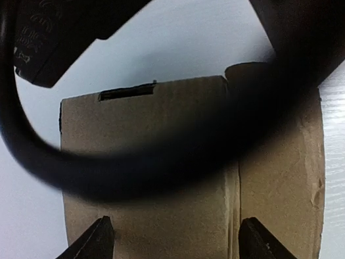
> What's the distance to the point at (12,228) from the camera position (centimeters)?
~22.1cm
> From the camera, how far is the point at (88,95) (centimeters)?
~10.8cm
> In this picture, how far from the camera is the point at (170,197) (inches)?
~3.5in
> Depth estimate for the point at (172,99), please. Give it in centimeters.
~9.1cm
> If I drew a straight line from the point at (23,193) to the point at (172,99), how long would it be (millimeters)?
~224mm
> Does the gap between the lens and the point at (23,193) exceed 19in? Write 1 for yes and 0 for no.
0
